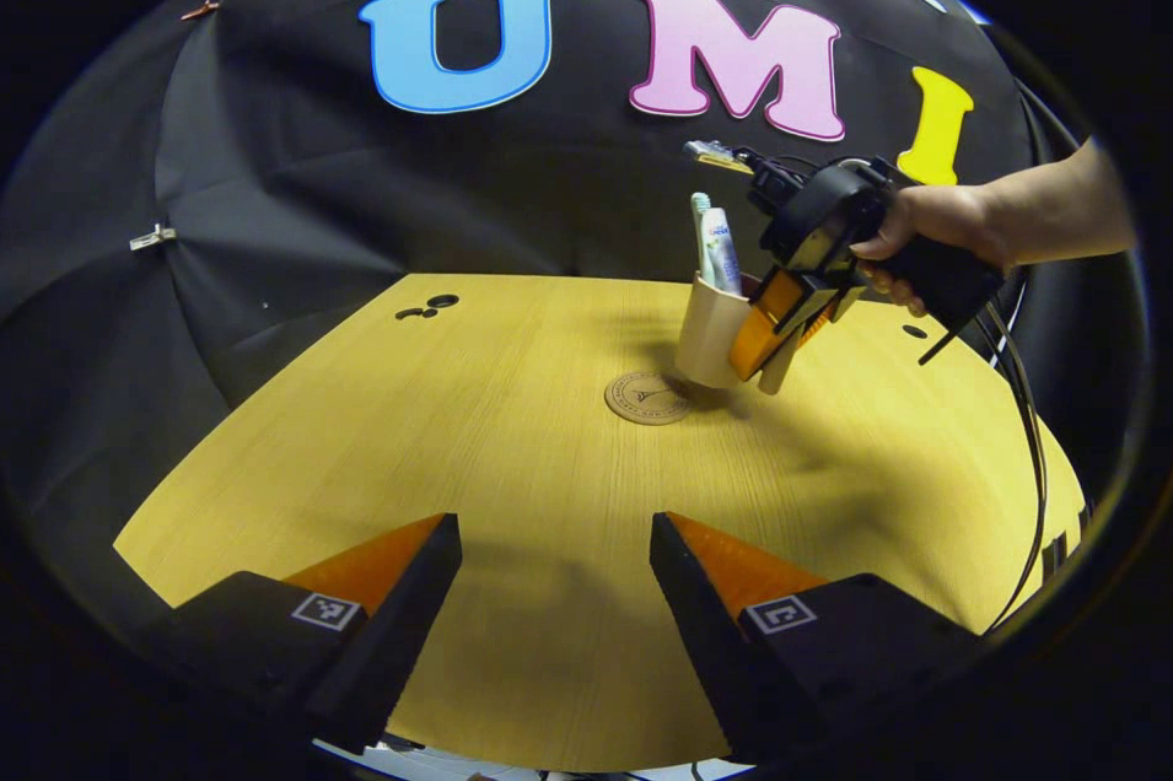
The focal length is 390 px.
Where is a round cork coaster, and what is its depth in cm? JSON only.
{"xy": [645, 398], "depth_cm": 38.5}
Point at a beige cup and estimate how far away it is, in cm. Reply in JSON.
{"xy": [716, 310], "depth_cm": 30.1}
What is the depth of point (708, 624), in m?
0.076
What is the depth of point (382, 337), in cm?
50.0
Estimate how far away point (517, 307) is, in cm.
57.8
